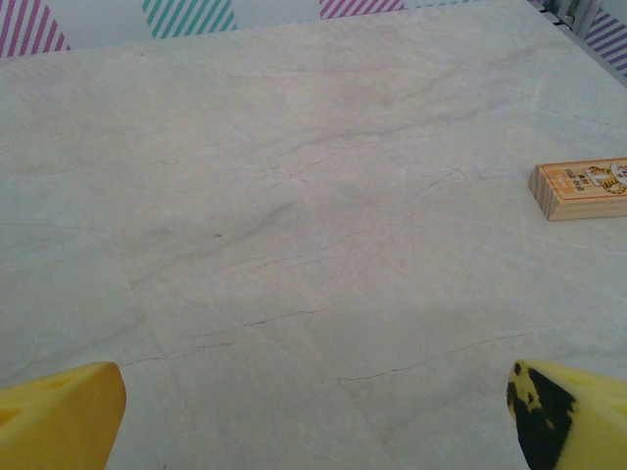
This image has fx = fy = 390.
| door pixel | no door visible |
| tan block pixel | 583,189 |
